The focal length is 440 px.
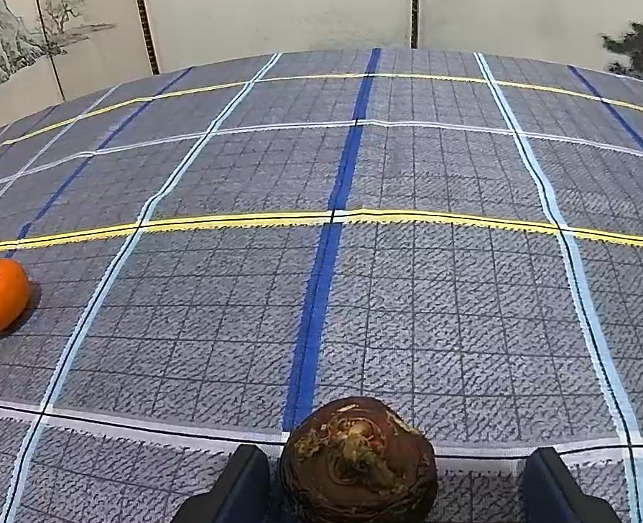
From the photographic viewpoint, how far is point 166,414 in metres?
0.135

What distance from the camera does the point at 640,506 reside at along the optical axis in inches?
3.41

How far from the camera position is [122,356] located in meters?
0.157

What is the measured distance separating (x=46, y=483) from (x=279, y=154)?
0.208 meters

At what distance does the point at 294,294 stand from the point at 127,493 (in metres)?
0.094

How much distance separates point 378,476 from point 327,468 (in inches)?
0.50

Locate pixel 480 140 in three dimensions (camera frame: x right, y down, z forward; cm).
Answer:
(9.4, -7.7, 25.1)

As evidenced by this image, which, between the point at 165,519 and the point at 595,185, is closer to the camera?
the point at 165,519

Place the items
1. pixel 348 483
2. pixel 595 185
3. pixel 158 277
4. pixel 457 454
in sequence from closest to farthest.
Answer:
pixel 348 483 → pixel 457 454 → pixel 158 277 → pixel 595 185

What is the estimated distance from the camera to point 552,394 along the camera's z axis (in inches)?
4.76

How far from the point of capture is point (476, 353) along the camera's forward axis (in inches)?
5.39

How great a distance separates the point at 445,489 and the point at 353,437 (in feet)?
0.118

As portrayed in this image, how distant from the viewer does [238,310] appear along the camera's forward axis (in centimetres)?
16.5

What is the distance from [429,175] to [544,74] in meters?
0.251

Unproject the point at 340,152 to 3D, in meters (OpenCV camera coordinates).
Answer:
(0.009, -0.063, 0.250)

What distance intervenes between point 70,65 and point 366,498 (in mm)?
1222

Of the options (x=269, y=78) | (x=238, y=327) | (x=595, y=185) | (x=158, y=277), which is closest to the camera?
(x=238, y=327)

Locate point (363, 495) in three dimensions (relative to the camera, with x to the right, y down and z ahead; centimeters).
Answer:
(0.8, 5.1, 8.7)

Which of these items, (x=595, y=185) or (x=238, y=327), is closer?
(x=238, y=327)

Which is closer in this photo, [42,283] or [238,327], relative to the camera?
[238,327]

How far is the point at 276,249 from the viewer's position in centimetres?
19.0

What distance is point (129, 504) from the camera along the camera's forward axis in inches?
4.39

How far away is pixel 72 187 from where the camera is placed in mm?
280
